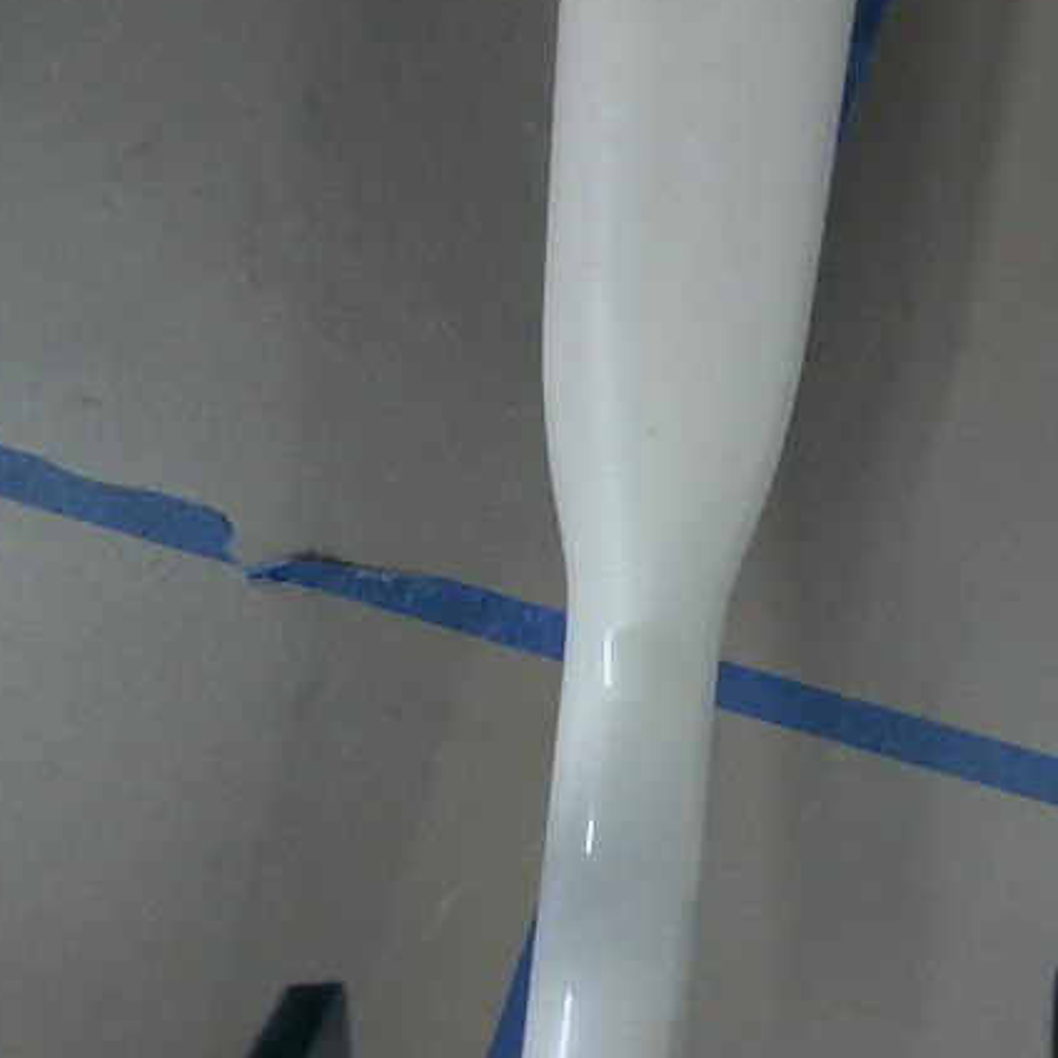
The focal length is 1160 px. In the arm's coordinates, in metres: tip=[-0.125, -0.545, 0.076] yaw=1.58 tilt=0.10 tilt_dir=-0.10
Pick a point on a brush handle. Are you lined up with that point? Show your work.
Brush handle: pixel (697, 88)
Where the gripper would land: (689, 967)
Gap right in the image ≈ 0.004 m
Gap up in the image ≈ 0.122 m
Image right, in the arm's axes = (cos(yaw), sin(yaw)) = (cos(1.58), sin(1.58)) = (-0.009, 1.000)
Image up, in the arm's axes = (-sin(yaw), cos(yaw)) = (-1.000, -0.009)
Move = gap right × image right + gap up × image up = 0.004 × (-0.009, 1.000) + 0.122 × (-1.000, -0.009) = (-0.122, 0.003) m
Goal = tip + move = (-0.125, -0.545) + (-0.122, 0.003) = (-0.247, -0.542) m
Distance to move = √((-0.122)² + 0.003²) = 0.122 m
Lined up (within 0.02 m)? 0.122 ≥ 0.02, so no
